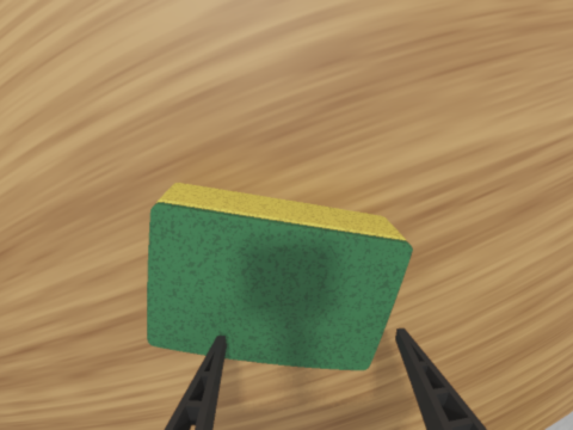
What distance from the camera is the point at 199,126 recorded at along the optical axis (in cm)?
17.0

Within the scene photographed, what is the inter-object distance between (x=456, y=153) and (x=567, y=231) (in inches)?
4.69

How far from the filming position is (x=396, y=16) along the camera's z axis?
6.20 inches

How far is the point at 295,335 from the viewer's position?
6.46 inches

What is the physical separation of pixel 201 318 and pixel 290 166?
8.5cm

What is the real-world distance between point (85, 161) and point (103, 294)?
8.1cm

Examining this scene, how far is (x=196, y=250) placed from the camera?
0.147 metres

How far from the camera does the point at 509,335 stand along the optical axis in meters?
0.230

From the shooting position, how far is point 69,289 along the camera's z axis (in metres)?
0.194

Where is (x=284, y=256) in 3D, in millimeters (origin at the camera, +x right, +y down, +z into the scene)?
(-1, 17, 151)

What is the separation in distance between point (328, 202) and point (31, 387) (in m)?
0.276

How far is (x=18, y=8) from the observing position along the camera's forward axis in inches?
5.46

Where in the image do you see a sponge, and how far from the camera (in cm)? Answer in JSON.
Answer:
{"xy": [270, 278], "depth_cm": 15.4}

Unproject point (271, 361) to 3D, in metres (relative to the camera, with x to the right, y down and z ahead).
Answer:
(-0.007, 0.072, 0.169)

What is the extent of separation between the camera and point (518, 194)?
193 millimetres
